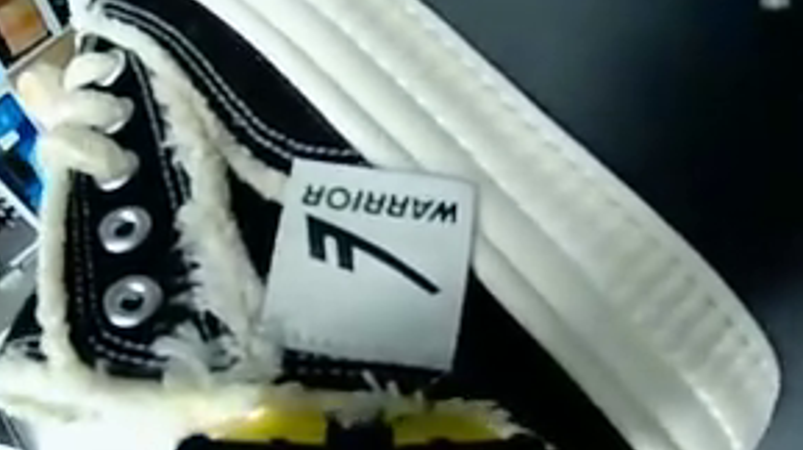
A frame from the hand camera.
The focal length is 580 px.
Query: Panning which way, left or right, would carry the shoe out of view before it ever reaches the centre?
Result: right
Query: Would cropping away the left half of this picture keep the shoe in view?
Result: no
